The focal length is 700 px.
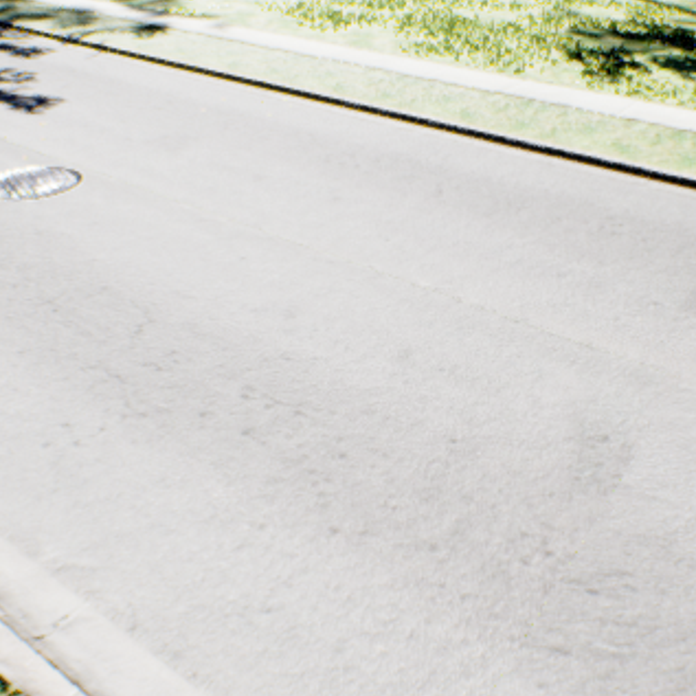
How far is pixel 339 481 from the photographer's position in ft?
15.9

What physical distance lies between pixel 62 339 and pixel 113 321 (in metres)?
0.43

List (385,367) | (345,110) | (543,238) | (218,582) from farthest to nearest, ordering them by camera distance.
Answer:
(345,110), (543,238), (385,367), (218,582)

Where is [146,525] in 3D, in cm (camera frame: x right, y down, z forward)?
(-123, 112, 468)

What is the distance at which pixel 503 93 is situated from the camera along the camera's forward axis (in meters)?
12.4

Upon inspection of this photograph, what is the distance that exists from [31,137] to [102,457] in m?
7.53

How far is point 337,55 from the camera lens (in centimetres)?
1489

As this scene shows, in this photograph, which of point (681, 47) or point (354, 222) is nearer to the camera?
point (354, 222)

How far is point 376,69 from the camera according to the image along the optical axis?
1394cm

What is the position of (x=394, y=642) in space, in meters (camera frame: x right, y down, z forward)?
(0.27, 1.60, 3.85)

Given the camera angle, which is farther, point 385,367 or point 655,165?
point 655,165

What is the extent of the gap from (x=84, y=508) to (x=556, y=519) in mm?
3054

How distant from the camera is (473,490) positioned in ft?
15.4

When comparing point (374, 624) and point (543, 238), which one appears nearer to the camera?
point (374, 624)

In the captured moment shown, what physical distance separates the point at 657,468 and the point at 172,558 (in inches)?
128

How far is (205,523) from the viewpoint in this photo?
4.65 m

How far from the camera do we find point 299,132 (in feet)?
36.3

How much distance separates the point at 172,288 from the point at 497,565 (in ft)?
14.3

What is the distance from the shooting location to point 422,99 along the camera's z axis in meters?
12.1

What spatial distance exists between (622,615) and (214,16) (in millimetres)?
19026

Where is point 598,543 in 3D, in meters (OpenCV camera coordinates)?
(1.59, 1.23, 4.25)

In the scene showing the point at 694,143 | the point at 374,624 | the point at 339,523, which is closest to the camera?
the point at 374,624

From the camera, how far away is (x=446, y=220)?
8.24m
